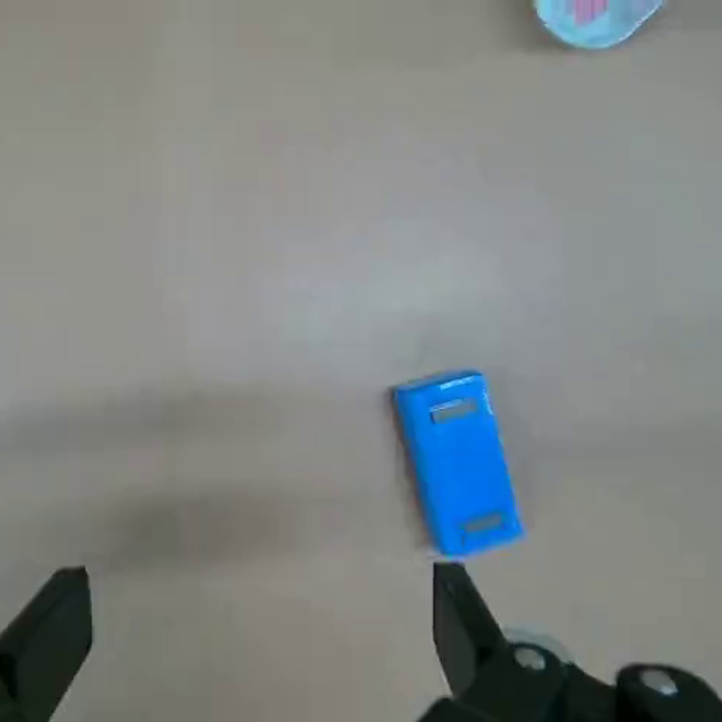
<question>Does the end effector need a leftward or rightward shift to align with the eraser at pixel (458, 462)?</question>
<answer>Right.</answer>
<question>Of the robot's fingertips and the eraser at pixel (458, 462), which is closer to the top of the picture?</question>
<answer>The eraser at pixel (458, 462).</answer>
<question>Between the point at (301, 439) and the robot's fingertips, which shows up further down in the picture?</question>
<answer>The robot's fingertips.</answer>
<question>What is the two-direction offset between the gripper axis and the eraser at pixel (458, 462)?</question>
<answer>Right 10.7 cm and down 3.1 cm.</answer>
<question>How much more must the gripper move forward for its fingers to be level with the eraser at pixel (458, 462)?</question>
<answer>About 20.5 cm.</answer>
